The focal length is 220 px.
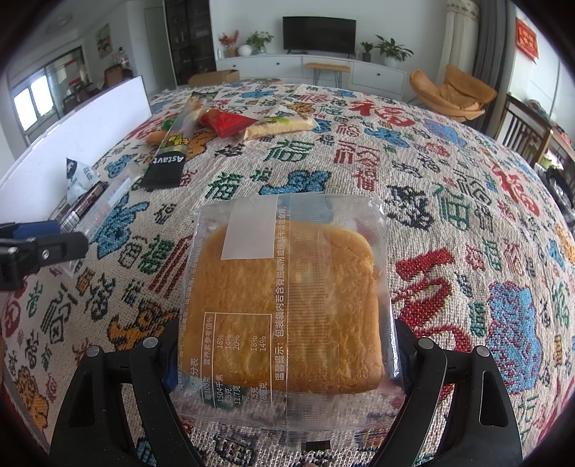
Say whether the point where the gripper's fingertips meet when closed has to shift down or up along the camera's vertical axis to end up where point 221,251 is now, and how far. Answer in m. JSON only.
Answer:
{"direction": "up", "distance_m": 0.031}

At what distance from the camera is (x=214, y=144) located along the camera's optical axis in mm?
237

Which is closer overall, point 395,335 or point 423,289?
point 395,335

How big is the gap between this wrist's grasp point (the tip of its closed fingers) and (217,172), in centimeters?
13.4

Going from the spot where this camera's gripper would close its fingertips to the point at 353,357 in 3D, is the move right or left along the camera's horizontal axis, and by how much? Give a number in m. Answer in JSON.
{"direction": "right", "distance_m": 0.021}

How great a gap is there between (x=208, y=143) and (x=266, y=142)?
7.1 cm

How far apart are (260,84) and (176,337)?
52.6 cm

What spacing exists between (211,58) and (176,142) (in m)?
3.22

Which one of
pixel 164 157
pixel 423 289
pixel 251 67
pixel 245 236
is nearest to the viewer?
pixel 245 236

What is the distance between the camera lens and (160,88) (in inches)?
113.82

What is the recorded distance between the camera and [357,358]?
0.06m

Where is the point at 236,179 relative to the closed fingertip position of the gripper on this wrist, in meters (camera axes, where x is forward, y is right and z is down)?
(0.062, -0.044, -0.089)

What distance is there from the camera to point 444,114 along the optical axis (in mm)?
1162

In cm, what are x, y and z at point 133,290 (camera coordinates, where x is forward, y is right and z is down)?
(12.2, -10.2, 3.6)

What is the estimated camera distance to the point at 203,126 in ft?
0.92

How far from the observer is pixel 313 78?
6.866ft

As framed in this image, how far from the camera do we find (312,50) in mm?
1959

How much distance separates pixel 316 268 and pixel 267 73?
9.721ft

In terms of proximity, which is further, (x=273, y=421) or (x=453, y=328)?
(x=453, y=328)

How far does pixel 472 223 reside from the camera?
5.96 inches

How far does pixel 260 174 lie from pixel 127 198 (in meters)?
0.14

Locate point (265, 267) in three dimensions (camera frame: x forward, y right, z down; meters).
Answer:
(0.081, -0.007, 0.011)

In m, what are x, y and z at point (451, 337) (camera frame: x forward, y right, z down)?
(0.098, 0.104, 0.062)

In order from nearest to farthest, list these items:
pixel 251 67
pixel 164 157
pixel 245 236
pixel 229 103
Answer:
pixel 245 236 → pixel 164 157 → pixel 229 103 → pixel 251 67

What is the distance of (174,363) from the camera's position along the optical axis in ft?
0.21

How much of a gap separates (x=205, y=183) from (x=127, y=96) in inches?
12.35

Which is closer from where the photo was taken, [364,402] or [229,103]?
[364,402]
